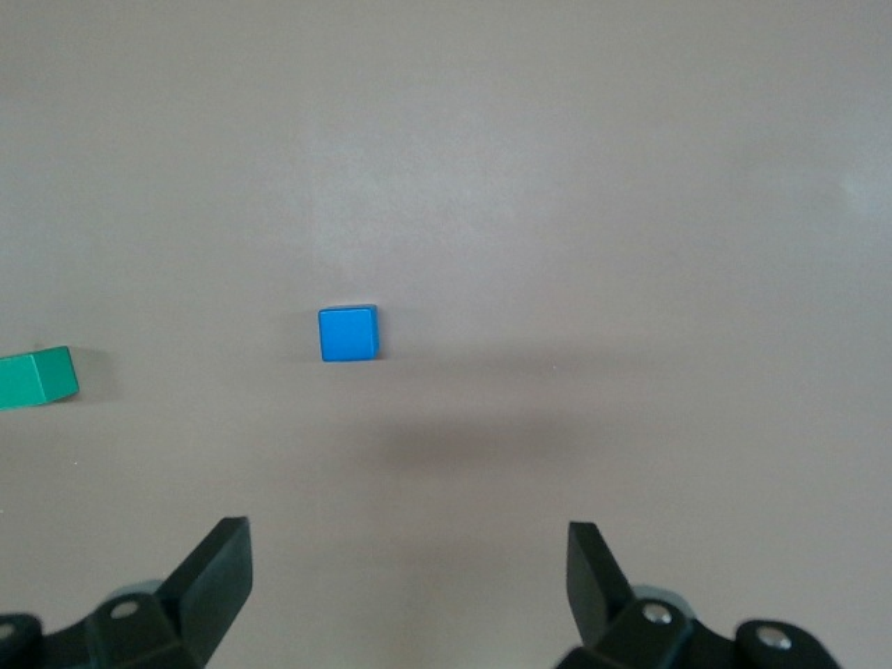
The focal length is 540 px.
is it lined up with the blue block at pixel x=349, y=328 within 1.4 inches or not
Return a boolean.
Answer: False
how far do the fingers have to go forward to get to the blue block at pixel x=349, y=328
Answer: Ignoring sideways offset, the blue block at pixel x=349, y=328 is ahead of the fingertips along the tool axis by 35.1 centimeters.
